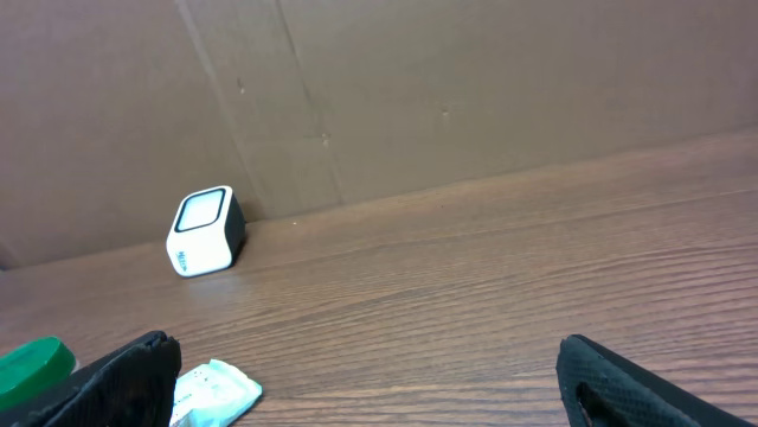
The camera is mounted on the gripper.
fingers to the green round lid at pixel <38, 365> how far
Options: 361 mm | 204 mm
=> 361 mm
